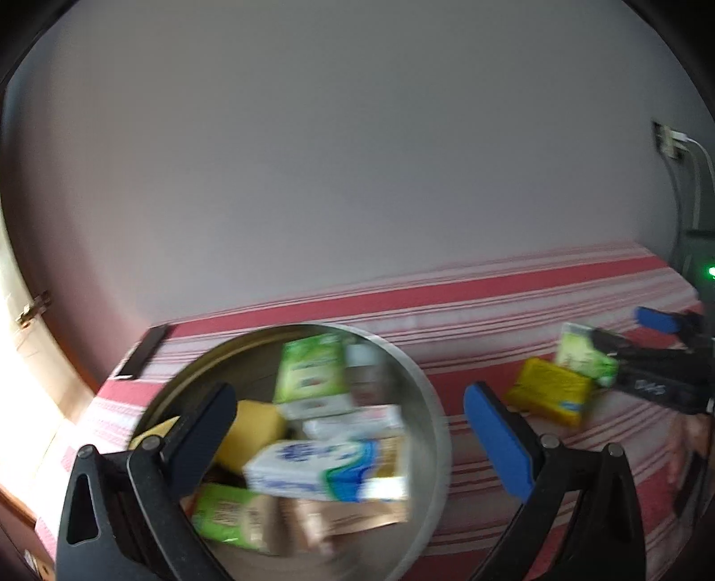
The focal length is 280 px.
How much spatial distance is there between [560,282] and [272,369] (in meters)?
0.443

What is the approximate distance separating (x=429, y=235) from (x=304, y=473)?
14.22 inches

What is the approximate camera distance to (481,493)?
16.0cm

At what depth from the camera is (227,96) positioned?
0.280 meters

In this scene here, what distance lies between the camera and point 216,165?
34.5 cm

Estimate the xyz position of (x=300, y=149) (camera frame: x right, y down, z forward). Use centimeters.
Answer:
(-6.8, -21.8, 33.5)

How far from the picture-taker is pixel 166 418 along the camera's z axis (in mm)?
228

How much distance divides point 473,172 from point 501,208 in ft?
0.249

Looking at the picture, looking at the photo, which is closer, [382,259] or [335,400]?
[335,400]

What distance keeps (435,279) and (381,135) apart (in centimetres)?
24.0

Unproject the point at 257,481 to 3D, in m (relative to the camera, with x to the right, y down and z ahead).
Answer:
(-0.069, 0.133, 0.169)

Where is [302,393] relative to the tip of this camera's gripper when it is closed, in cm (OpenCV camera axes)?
(-3.3, 2.8, 5.8)

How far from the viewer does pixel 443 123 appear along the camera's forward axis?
300mm

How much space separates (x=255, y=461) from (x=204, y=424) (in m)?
0.127

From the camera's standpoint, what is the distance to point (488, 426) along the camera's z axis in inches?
3.30

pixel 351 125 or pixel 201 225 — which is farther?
pixel 201 225

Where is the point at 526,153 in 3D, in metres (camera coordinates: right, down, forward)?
(0.270, -0.233, 0.305)

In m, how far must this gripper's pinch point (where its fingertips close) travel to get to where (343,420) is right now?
0.080

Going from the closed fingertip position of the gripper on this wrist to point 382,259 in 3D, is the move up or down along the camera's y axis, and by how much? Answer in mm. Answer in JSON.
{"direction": "up", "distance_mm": 109}

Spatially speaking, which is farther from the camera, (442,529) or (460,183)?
(460,183)

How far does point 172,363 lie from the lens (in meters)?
0.402

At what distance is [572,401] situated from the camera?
14.5 cm

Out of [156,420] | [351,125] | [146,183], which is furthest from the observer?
[146,183]

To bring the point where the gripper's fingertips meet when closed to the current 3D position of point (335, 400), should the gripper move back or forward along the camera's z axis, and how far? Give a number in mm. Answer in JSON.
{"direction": "forward", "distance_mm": 55}

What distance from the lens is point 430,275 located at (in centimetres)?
44.0

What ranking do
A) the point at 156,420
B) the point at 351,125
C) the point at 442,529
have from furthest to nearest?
1. the point at 351,125
2. the point at 156,420
3. the point at 442,529

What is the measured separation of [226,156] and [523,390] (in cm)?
46.3
